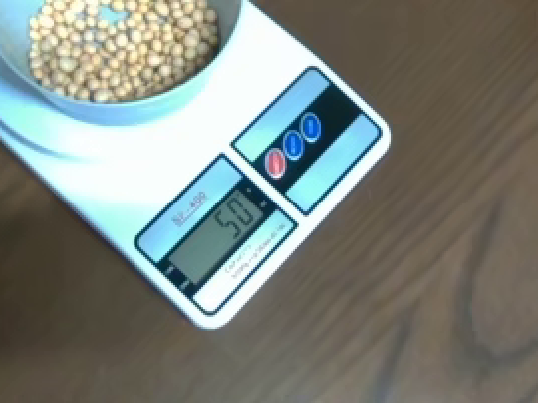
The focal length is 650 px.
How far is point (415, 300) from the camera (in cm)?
34.9
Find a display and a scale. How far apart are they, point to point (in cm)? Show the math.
Display: at (224, 230), depth ≈ 33.5 cm
Scale: at (206, 186), depth ≈ 33.8 cm
Gap in the image plane ≈ 2.5 cm
Depth gap = 33.8 − 33.5 = 0.3 cm
Straight-line distance = √(gap in the image plane² + depth gap²) = √(2.5² + 0.3²) = 2.5 cm
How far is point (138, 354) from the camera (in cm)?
33.3
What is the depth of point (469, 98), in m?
0.39
